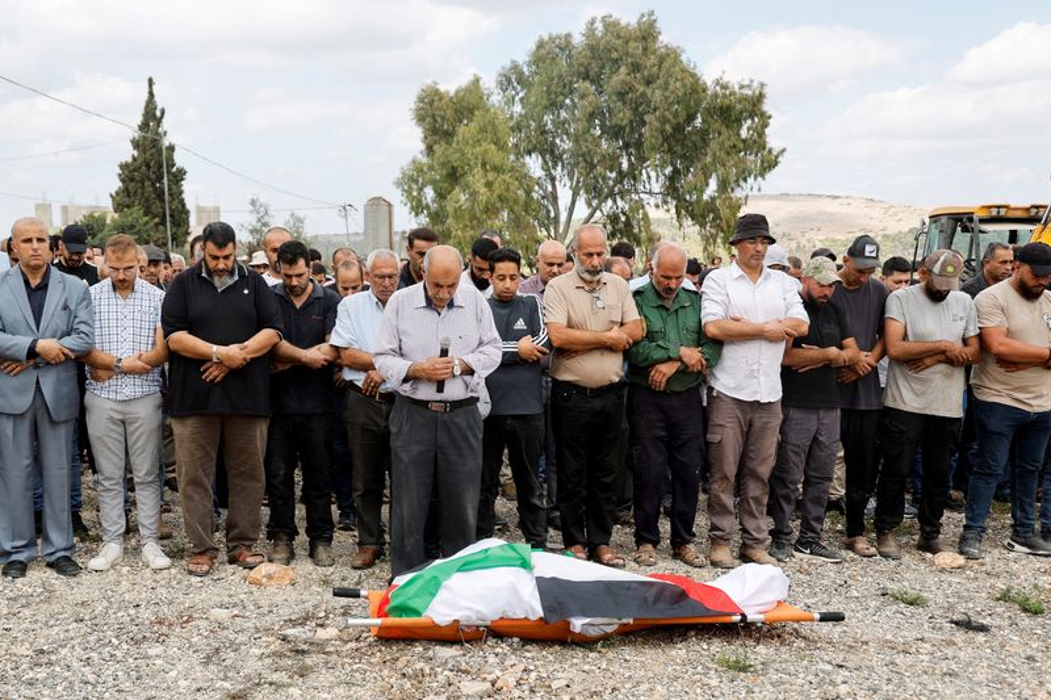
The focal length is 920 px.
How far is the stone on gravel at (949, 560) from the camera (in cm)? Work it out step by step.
Edge pixels: (932, 560), (966, 560)
Actual size ≈ 25.4 cm
Size in the image = 966 - 932 = 34 px
Depth = focal length × actual size / size in the image = 920 × 25.4 / 34 = 687.3 cm
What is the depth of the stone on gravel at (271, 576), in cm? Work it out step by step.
Edge pixels: (246, 576), (295, 576)
Actual size ≈ 32.4 cm
Size in the image = 295 - 246 = 49 px
Depth = focal length × actual size / size in the image = 920 × 32.4 / 49 = 608.3 cm
